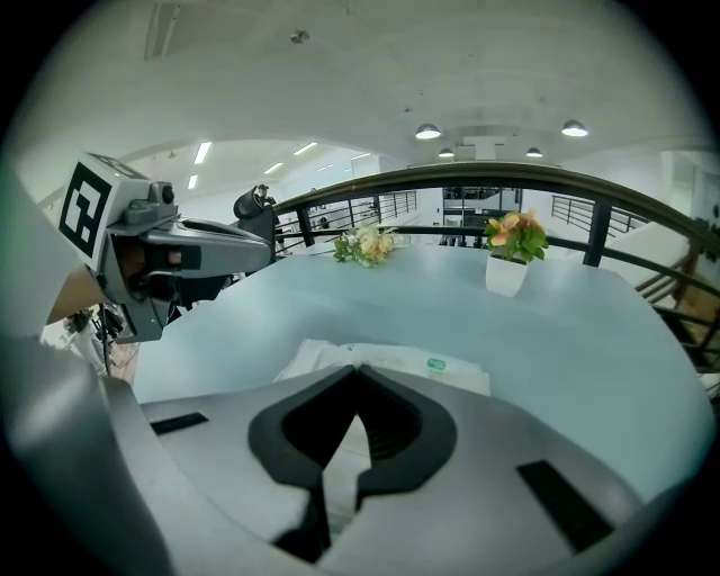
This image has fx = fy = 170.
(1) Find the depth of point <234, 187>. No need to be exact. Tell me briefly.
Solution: It's 15 ft away.
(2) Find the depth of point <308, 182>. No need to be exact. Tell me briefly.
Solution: It's 17 ft away.
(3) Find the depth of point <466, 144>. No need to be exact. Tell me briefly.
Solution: It's 13 ft away.
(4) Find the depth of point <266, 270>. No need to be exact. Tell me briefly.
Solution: It's 2 ft away.
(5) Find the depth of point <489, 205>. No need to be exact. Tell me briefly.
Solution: It's 17 ft away.
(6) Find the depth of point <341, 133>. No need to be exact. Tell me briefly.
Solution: It's 9 ft away.
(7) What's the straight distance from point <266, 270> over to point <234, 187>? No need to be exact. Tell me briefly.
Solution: About 22 ft.
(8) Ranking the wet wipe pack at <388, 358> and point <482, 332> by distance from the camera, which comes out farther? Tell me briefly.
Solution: I think point <482, 332>.
